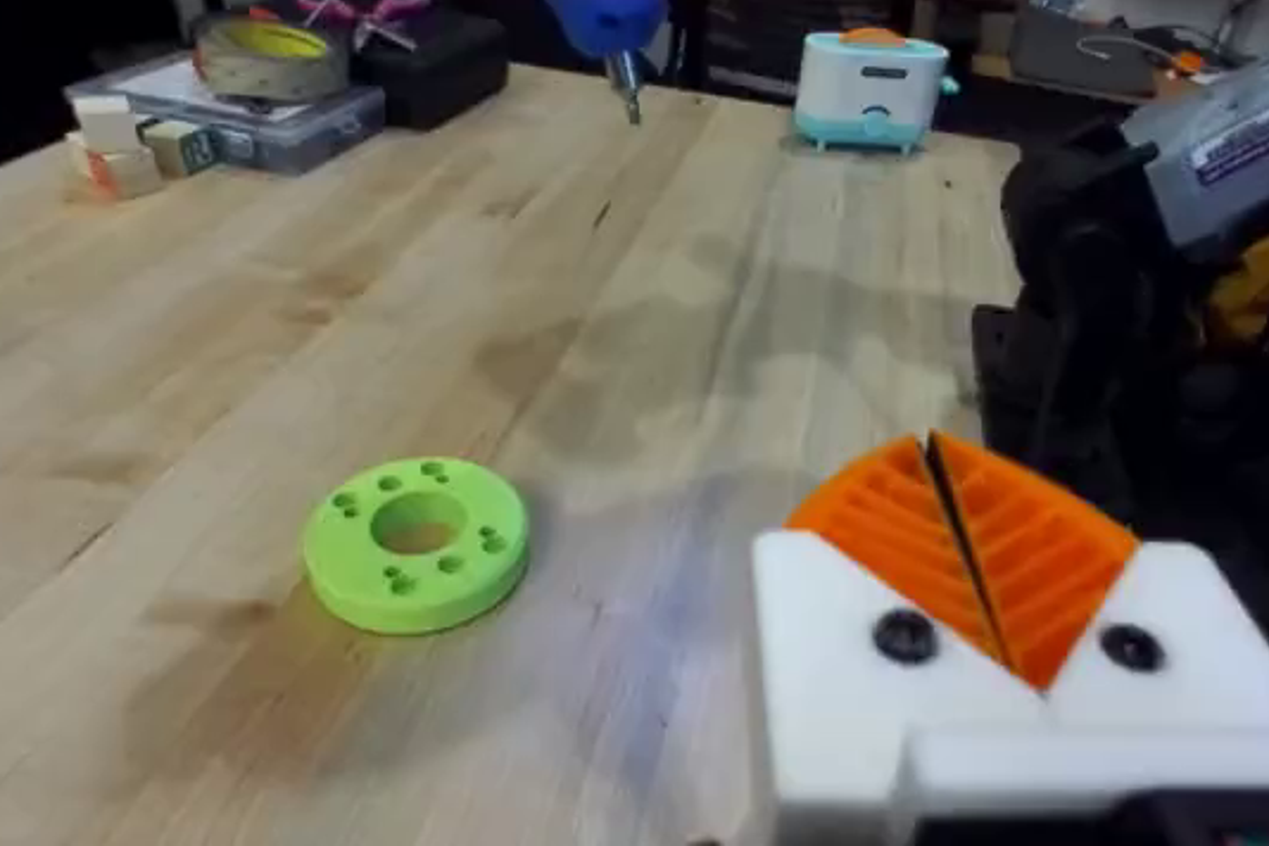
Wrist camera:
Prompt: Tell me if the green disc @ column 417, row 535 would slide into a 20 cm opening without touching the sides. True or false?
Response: True.

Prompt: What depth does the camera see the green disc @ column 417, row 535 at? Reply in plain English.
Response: I'd estimate 37.3 cm.

